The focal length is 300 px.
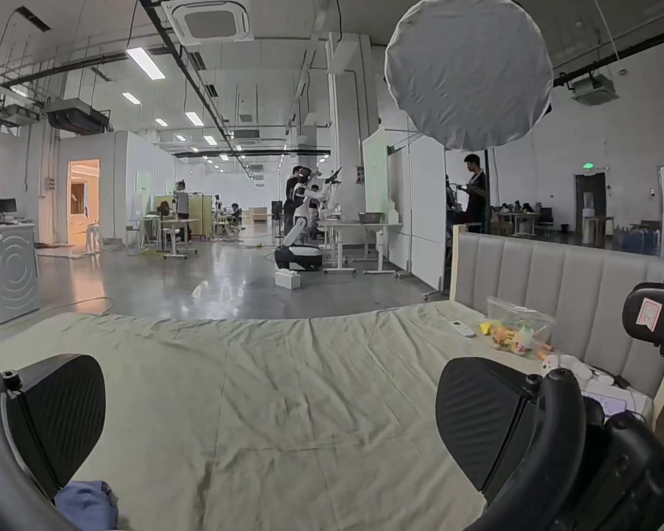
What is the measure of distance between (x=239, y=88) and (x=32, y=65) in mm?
6023

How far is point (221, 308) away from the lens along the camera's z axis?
2.760m

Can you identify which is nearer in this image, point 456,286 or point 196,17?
point 456,286

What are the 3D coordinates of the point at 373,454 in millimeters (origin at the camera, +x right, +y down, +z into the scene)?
(101, 395, 547)

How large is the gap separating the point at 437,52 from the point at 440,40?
0.060 metres

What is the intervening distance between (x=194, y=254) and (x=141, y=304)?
3.118 metres

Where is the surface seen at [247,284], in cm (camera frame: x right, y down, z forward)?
(-108.2, 26.2, 372.0)

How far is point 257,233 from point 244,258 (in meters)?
1.915

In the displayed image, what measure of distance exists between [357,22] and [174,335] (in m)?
6.924

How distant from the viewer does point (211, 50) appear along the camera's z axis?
18.316 feet

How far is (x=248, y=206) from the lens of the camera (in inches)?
289.96

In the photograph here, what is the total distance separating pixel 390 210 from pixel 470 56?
316.4cm

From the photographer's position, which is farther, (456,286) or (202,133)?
(202,133)

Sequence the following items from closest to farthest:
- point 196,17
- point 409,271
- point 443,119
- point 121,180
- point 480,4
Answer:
point 480,4 < point 443,119 < point 196,17 < point 409,271 < point 121,180

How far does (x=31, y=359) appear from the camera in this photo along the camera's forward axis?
23.85 inches

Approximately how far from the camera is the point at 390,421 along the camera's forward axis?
656 mm

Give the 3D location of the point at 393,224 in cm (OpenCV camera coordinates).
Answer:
(87.9, -55.8, 417.6)

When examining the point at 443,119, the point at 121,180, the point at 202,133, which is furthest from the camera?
the point at 202,133

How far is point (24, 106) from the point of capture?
3489mm

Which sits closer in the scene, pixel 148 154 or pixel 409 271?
pixel 409 271

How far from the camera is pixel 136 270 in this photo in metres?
4.022

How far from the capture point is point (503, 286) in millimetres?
1136

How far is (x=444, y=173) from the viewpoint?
285.5 cm
